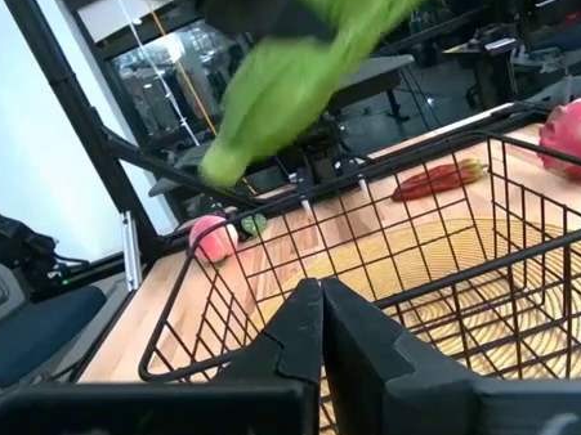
The spot at column 492, row 30 has a depth from the camera of 97.3 inches.
From the viewpoint of this photo, the spot at column 351, row 107 is 43.7 inches away.
The spot at column 515, row 39 sits 86.6 inches from the camera.
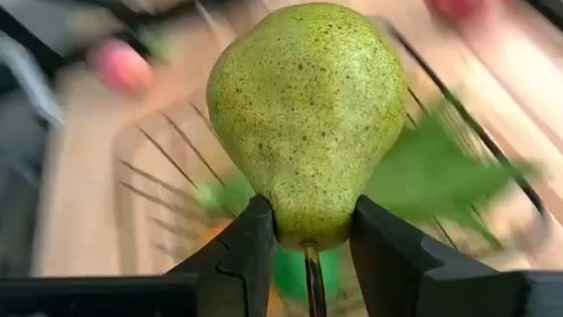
The spot at column 411, row 21 has a depth from the camera of 17.7 inches.
From the viewpoint of this photo, the spot at column 555, row 220 is 11.6 inches away.
The spot at column 66, row 108 sits 22.8 inches from the camera.
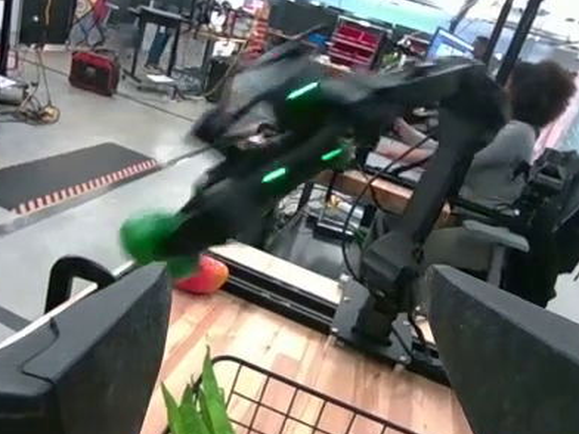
The spot at column 61, row 198 has a depth from the camera of 105.5 inches.
From the viewpoint of this photo, the spot at column 570, row 303 is 127.5 inches away.
The spot at column 341, row 114 sits 16.7 inches from the camera.
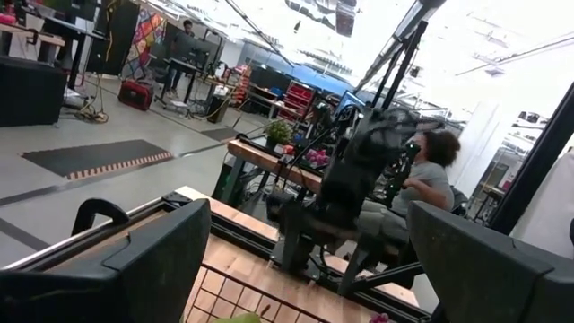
The spot at column 58, row 130 has a depth from the camera of 114.8 inches.
From the viewpoint of this photo, the spot at column 323, row 37 is 194.9 inches away.
The spot at column 36, row 73 sits 102.6 inches from the camera.
